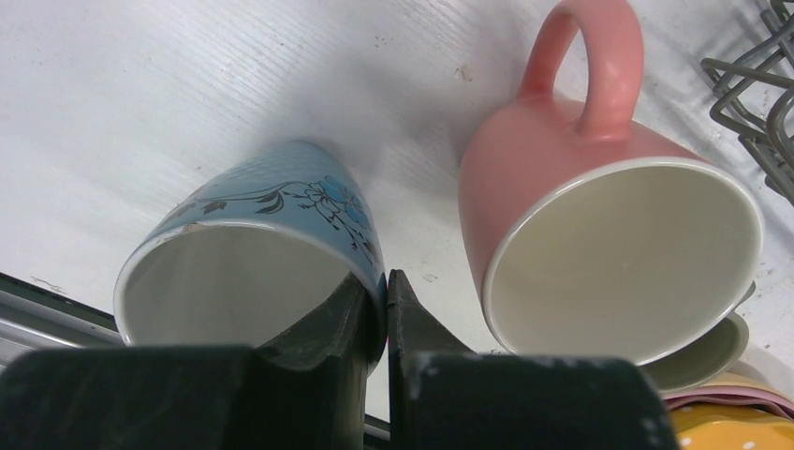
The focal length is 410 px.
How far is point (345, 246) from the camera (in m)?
0.12
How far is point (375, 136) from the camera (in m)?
0.20
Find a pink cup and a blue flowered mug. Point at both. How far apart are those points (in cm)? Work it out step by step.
Pink cup: pixel (613, 229), depth ≈ 17.2 cm
Blue flowered mug: pixel (243, 260), depth ≈ 17.7 cm
Offset in the image plane ≈ 16.0 cm
Depth offset = 17.7 − 17.2 = 0.5 cm
Straight-line distance = √(offset in the image plane² + depth offset²) = √(16.0² + 0.5²) = 16.0 cm
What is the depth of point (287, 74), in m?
0.18
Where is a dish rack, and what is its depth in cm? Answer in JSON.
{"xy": [759, 66], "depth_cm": 18.2}
